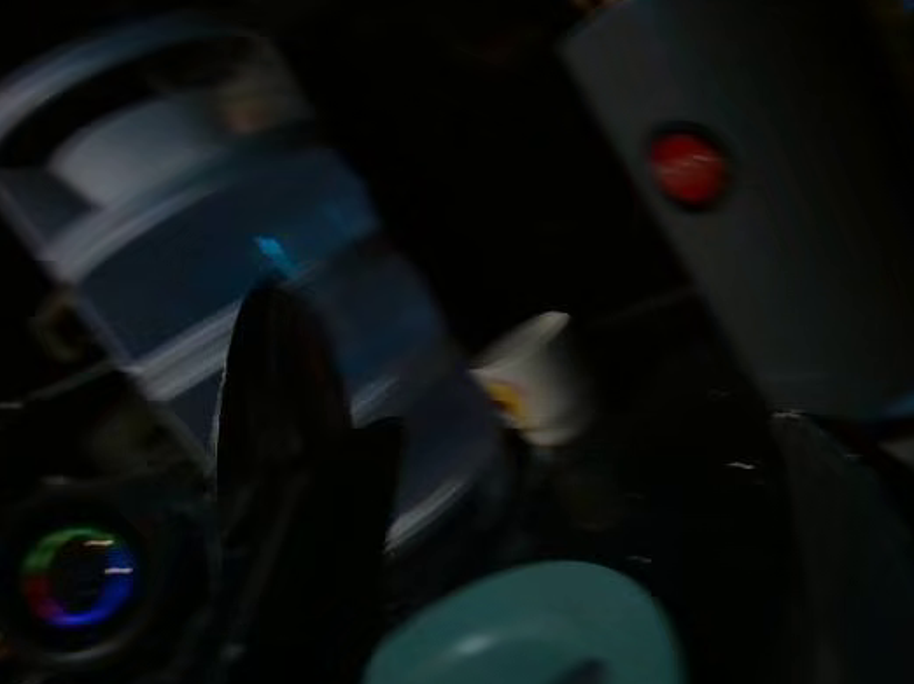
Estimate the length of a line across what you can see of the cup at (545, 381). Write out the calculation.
Actual size: about 7.3 cm
Opposite edges: (501, 412), (578, 360)
Size in pixels = sqrt((578 - 501)^2 + (412 - 360)^2) = 93 px
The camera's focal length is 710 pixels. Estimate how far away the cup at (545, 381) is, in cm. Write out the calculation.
Depth = focal length * actual size / size in pixels = 710 * 7.3 / 93 = 55.7 cm
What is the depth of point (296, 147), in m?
0.559
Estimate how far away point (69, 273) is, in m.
0.522
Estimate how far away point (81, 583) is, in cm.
53.4
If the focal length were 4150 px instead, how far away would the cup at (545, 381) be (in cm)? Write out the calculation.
Depth = focal length * actual size / size in pixels = 4150 * 7.3 / 93 = 325.8 cm
